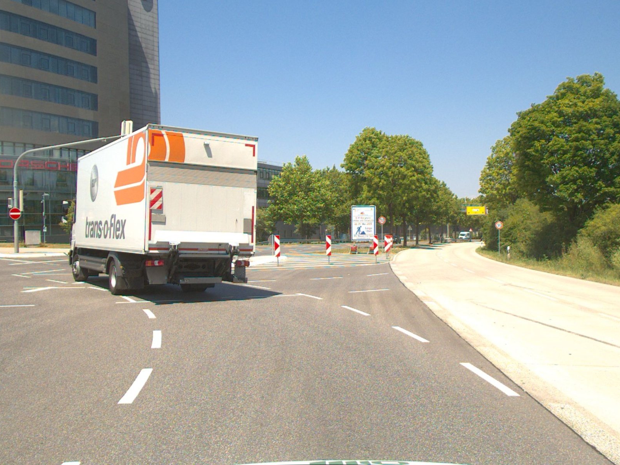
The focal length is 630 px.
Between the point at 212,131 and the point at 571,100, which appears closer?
the point at 212,131

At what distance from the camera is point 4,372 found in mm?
6934

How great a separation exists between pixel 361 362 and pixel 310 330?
247 cm

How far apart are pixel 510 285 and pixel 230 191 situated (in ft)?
35.1

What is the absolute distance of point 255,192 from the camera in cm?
1387

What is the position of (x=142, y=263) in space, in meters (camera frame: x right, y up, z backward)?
(-3.96, -0.70, -14.87)

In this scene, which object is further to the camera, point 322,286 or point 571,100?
point 571,100

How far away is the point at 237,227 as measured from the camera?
13.7 m

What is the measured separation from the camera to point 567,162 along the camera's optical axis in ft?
124

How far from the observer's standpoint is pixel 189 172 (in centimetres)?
1312

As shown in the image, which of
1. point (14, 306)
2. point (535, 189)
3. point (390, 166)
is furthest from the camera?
point (390, 166)

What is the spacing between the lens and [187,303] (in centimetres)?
1343

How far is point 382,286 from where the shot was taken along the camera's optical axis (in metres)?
18.6

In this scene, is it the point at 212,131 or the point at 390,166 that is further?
the point at 390,166

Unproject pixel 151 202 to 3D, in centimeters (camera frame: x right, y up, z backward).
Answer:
(-318, 57, -1269)

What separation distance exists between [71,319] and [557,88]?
1490 inches

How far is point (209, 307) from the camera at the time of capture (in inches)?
500

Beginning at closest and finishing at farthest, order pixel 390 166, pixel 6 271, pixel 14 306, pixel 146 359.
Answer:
pixel 146 359 → pixel 14 306 → pixel 6 271 → pixel 390 166

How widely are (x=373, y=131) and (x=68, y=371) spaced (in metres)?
70.0

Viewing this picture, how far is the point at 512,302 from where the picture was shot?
1463 cm

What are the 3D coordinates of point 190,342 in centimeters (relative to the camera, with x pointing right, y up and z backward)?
(-164, -144, -863)

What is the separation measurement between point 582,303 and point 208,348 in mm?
9856

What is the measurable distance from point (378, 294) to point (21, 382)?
10.6 m
